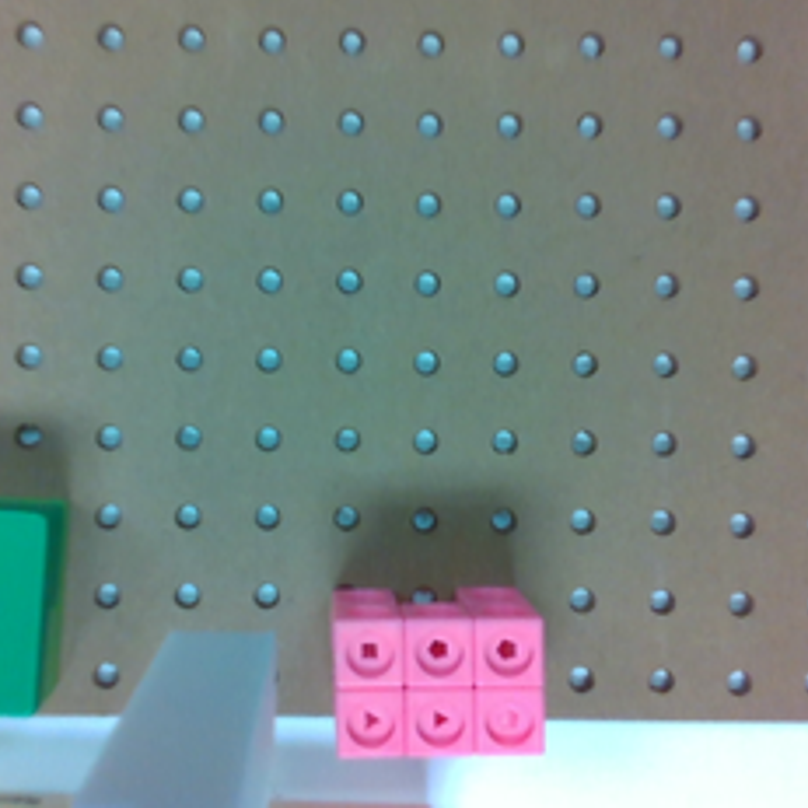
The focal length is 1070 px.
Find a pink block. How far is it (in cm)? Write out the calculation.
Position in the image: (369, 715)
Edge pixels: (337, 724), (404, 724)
Size in the image = 404 - 337 = 67 px
Real size ≈ 1.9 cm
Distance = focal length × real size / size in the image = 1070 × 1.9 / 67 = 30.3 cm
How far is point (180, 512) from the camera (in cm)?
34.1
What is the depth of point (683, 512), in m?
0.344
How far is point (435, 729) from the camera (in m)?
0.304
